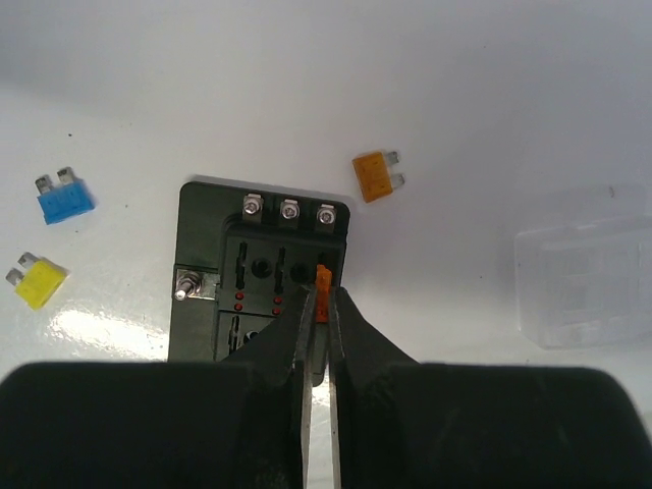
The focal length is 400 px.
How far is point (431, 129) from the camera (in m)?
0.166
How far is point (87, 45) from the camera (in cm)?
15.3
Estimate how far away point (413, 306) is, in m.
0.183
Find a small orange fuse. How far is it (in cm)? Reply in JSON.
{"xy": [324, 275], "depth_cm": 14.9}
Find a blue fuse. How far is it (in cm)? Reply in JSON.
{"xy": [64, 201], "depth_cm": 16.3}
